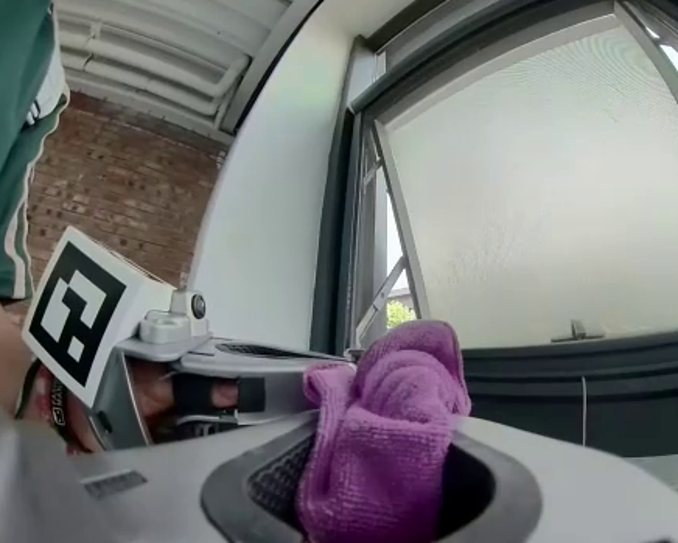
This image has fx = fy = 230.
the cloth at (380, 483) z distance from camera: 2 in
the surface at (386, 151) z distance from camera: 26 in
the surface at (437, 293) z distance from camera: 22 in
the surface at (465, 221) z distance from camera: 20 in
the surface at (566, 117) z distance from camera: 12 in
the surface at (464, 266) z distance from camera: 20 in
